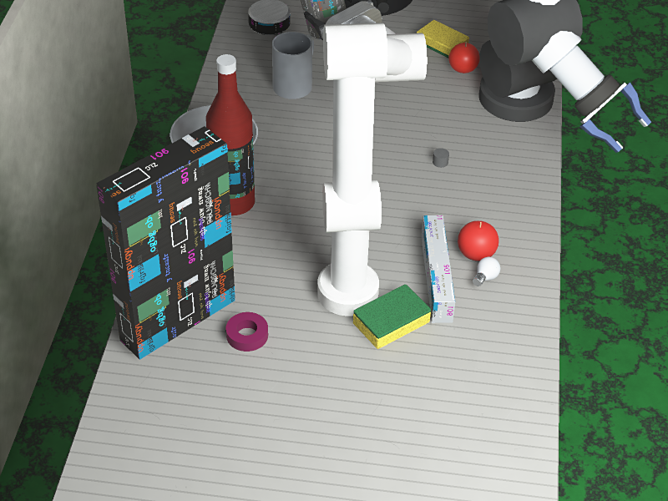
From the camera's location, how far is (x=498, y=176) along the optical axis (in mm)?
2258

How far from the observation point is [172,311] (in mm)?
1928

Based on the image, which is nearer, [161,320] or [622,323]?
[161,320]

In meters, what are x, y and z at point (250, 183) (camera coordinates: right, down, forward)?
(-0.143, -0.114, 2.142)

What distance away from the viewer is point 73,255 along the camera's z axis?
2.92m

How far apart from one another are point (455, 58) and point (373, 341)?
2.368ft

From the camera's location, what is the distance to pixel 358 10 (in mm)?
2114

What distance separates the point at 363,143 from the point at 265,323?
0.35 meters

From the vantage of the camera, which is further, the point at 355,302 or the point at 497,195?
the point at 497,195

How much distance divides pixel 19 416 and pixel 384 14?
44.68 inches

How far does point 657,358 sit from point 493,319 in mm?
950

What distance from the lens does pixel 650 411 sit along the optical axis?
272.2 centimetres

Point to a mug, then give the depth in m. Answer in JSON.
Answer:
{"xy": [292, 64], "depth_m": 2.348}

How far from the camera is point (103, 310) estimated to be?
2898 mm

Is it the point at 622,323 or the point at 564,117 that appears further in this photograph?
the point at 564,117

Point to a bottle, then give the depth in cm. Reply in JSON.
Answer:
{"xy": [235, 134], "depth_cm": 204.7}

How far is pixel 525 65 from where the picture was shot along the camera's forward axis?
229.5cm

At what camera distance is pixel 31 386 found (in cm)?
271.1

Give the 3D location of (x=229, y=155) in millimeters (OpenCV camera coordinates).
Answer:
(-173, -156, 2076)
